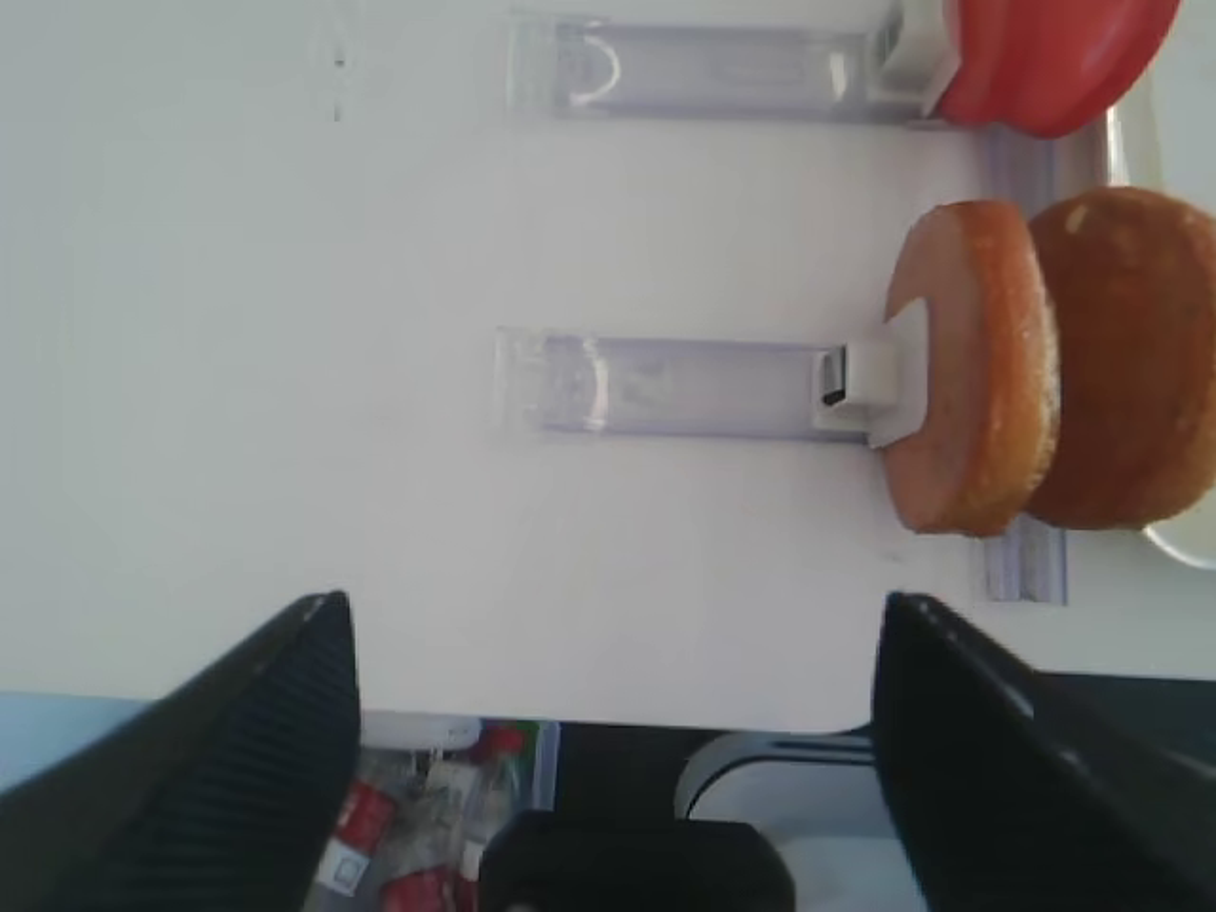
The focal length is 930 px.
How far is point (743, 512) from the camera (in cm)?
31.2
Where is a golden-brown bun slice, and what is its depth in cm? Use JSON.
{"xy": [964, 474], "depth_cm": 23.0}
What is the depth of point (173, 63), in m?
0.330
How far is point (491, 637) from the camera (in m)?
0.306
